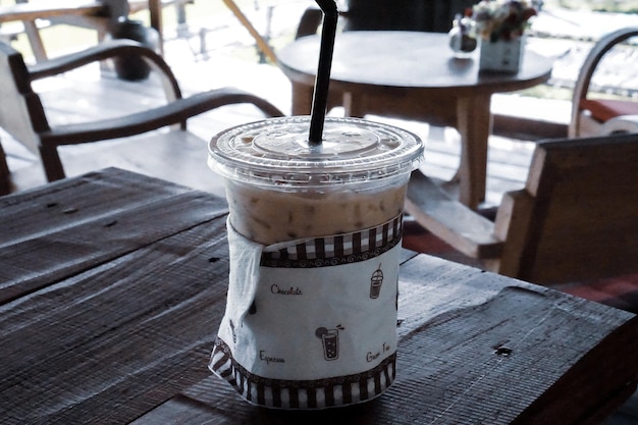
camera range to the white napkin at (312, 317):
55.8 centimeters
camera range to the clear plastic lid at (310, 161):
54.6 centimeters
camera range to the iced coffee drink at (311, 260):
55.3 centimeters
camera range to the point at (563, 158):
82.9 centimeters
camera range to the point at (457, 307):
64.6 centimeters
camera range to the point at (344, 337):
56.3 centimeters
